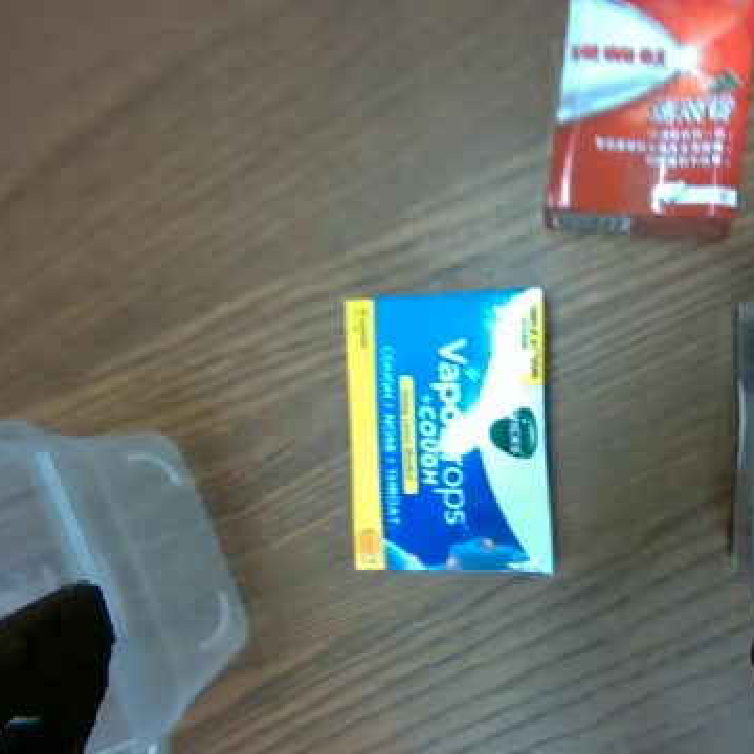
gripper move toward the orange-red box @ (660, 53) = Right 3.5 inches, up 3.0 inches and forward 8.3 inches.
